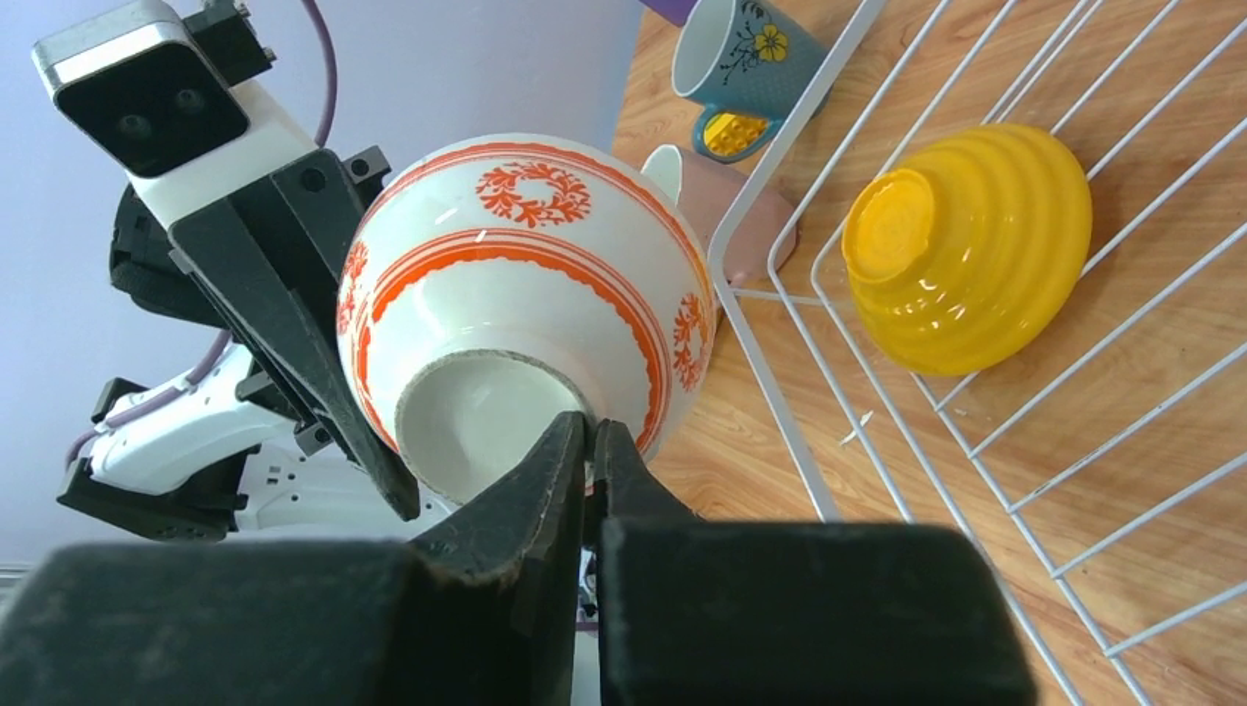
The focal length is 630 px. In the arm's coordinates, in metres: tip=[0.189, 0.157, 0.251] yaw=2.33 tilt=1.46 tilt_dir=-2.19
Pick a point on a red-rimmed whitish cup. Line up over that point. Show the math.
Red-rimmed whitish cup: pixel (525, 300)
Spot straight below the gripper: (1130, 521)
Error right in the image ~ 0.011 m (measured in the arm's xy plane; from this camera angle, the point appears left of the landing spot)
Error up in the image ~ 0.023 m
Image right, in the arm's axes = (cos(yaw), sin(yaw)) = (cos(2.33), sin(2.33)) = (-0.688, 0.725)
Image up, in the arm's axes = (-sin(yaw), cos(yaw)) = (-0.725, -0.688)
Move = error right * image right + error up * image up = 0.011 * (-0.688, 0.725) + 0.023 * (-0.725, -0.688) = (-0.024, -0.008) m
New position = tip + move = (0.189, 0.157) + (-0.024, -0.008) = (0.165, 0.149) m
Length of the move = sqrt((-0.024)**2 + (-0.008)**2) = 0.025 m
Lined up to begin with (within 0.02 m)? 0.025 >= 0.02, so no
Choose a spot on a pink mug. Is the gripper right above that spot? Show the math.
Pink mug: pixel (703, 183)
Spot straight below the gripper: (1130, 521)
Error right in the image ~ -0.134 m
Error up in the image ~ 0.242 m
Image right, in the arm's axes = (cos(yaw), sin(yaw)) = (cos(2.33), sin(2.33)) = (-0.688, 0.725)
Image up, in the arm's axes = (-sin(yaw), cos(yaw)) = (-0.725, -0.688)
Move = error right * image right + error up * image up = -0.134 * (-0.688, 0.725) + 0.242 * (-0.725, -0.688) = (-0.083, -0.264) m
New position = tip + move = (0.189, 0.157) + (-0.083, -0.264) = (0.106, -0.107) m
Length of the move = sqrt((-0.083)**2 + (-0.264)**2) = 0.277 m
Lined up (within 0.02 m)? 0.277 >= 0.02, so no
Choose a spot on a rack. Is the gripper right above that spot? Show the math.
Rack: pixel (1010, 425)
Spot straight below the gripper: (1130, 521)
Error right in the image ~ -0.033 m
Error up in the image ~ 0.051 m
Image right, in the arm's axes = (cos(yaw), sin(yaw)) = (cos(2.33), sin(2.33)) = (-0.688, 0.725)
Image up, in the arm's axes = (-sin(yaw), cos(yaw)) = (-0.725, -0.688)
Move = error right * image right + error up * image up = -0.033 * (-0.688, 0.725) + 0.051 * (-0.725, -0.688) = (-0.014, -0.059) m
New position = tip + move = (0.189, 0.157) + (-0.014, -0.059) = (0.175, 0.098) m
Length of the move = sqrt((-0.014)**2 + (-0.059)**2) = 0.061 m
Lined up (within 0.02 m)? 0.061 >= 0.02, so no
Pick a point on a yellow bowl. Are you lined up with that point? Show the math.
Yellow bowl: pixel (968, 231)
Spot straight below the gripper: (1130, 521)
Error right in the image ~ 0.007 m (measured in the arm's xy plane; from this camera angle, the point appears left of the landing spot)
Error up in the image ~ 0.116 m
Image right, in the arm's axes = (cos(yaw), sin(yaw)) = (cos(2.33), sin(2.33)) = (-0.688, 0.725)
Image up, in the arm's axes = (-sin(yaw), cos(yaw)) = (-0.725, -0.688)
Move = error right * image right + error up * image up = 0.007 * (-0.688, 0.725) + 0.116 * (-0.725, -0.688) = (-0.089, -0.075) m
New position = tip + move = (0.189, 0.157) + (-0.089, -0.075) = (0.100, 0.082) m
Length of the move = sqrt((-0.089)**2 + (-0.075)**2) = 0.116 m
Lined up (within 0.02 m)? 0.116 >= 0.02, so no
